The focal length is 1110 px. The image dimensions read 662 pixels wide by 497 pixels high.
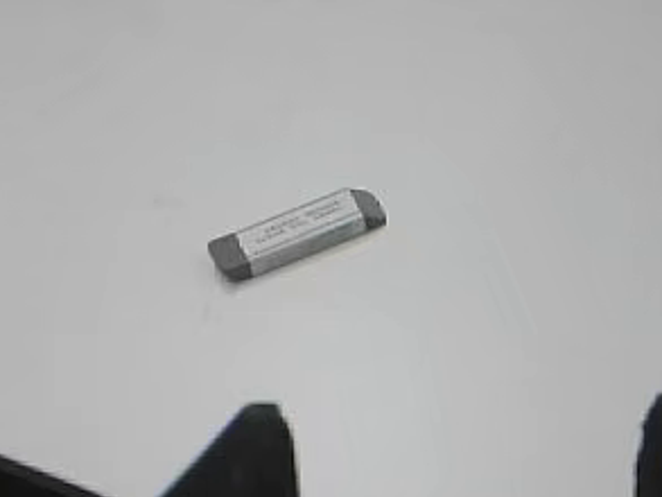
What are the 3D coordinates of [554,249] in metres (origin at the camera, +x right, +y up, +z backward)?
(0.079, 0.000, -0.385)

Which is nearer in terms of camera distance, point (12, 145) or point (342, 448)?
point (342, 448)

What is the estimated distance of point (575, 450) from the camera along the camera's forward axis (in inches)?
13.43

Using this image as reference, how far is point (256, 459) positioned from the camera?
0.103m

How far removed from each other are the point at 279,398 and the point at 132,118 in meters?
0.138

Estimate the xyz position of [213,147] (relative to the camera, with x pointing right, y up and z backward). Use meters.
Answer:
(-0.043, 0.038, -0.428)

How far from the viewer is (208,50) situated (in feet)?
1.501

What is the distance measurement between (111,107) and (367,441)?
0.578ft

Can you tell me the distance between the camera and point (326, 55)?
0.451 m

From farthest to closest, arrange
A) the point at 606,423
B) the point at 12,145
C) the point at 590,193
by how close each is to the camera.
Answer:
the point at 12,145
the point at 590,193
the point at 606,423

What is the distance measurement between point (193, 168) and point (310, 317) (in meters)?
0.081

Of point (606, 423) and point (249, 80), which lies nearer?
point (606, 423)

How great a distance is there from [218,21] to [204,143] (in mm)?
65

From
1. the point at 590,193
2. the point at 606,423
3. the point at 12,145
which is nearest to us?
the point at 606,423

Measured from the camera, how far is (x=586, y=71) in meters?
0.432

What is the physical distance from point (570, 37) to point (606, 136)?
0.055 m

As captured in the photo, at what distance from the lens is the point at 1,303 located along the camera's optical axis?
398 millimetres

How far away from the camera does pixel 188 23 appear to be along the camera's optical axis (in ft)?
1.536

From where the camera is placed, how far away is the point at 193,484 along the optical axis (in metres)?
0.099

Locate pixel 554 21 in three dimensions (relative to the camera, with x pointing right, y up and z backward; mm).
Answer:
(92, 94, -450)

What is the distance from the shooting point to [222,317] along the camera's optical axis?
1.262 feet
